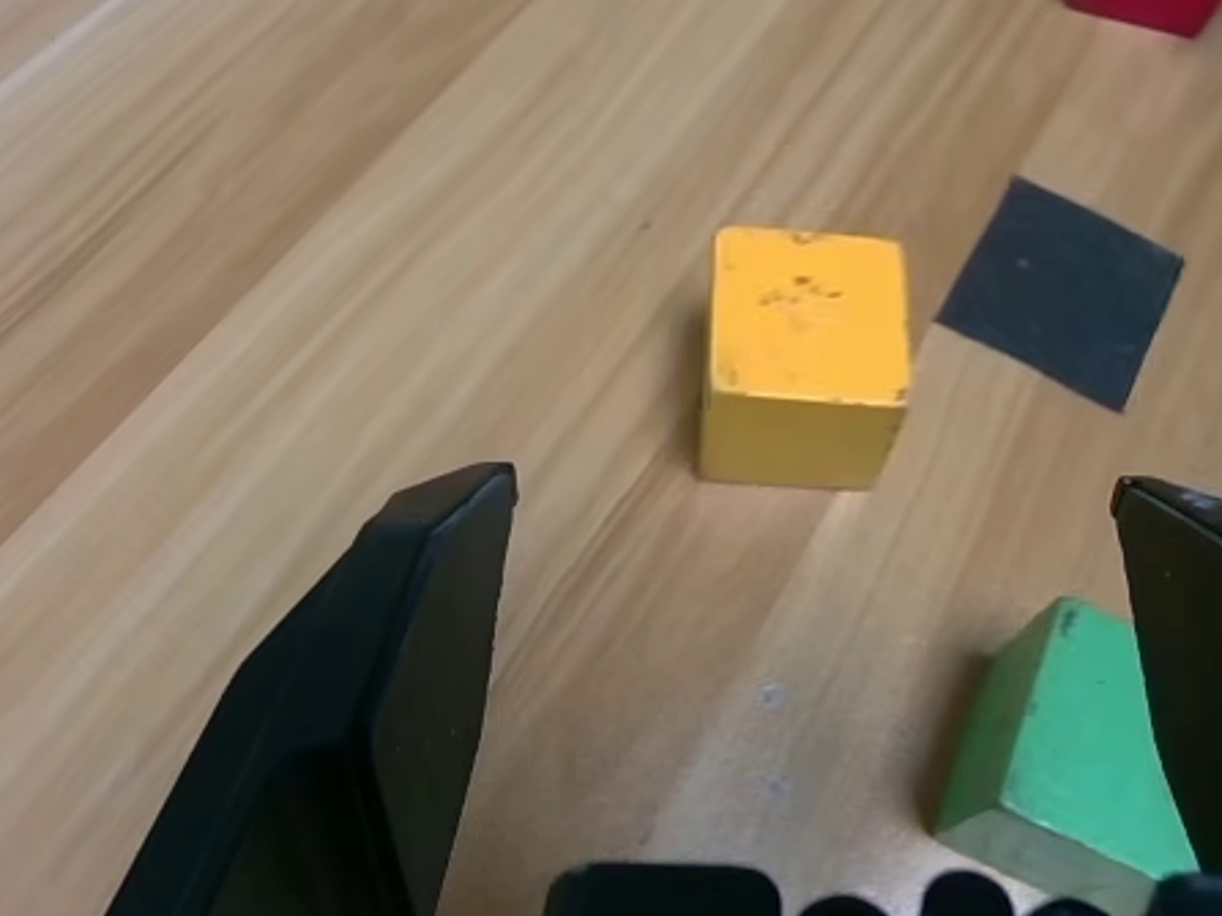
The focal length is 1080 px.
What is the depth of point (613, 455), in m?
0.233
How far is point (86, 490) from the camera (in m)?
0.217
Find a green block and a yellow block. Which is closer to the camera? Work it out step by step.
Green block: pixel (1059, 797), depth ≈ 17.0 cm
Yellow block: pixel (810, 337), depth ≈ 20.6 cm
Depths: 17.0 < 20.6
Answer: green block
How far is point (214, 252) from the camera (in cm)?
24.6
